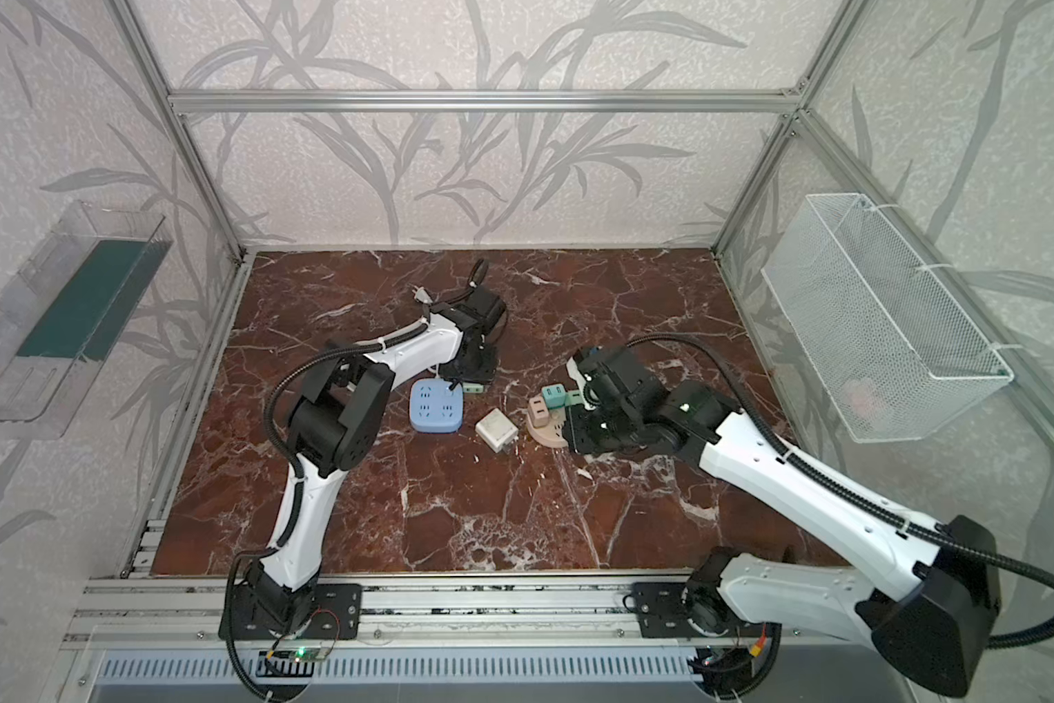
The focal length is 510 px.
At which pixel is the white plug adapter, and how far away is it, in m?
(495, 427), 0.915 m
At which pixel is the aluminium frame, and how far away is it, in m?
(347, 613), 0.747 m
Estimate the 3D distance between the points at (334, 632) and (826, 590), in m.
0.622
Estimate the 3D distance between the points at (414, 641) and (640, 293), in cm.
81.8
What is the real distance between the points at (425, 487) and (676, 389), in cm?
48.5
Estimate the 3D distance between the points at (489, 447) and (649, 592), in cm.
32.4
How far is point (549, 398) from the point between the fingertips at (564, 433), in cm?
12.4
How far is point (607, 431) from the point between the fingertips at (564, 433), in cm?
14.4
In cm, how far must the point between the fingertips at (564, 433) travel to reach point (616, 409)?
16.4
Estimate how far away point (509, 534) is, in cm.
82.6
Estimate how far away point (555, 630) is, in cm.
74.2
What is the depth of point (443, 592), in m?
0.782
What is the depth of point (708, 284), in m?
1.180
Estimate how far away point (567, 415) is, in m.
0.695
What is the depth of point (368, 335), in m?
1.083
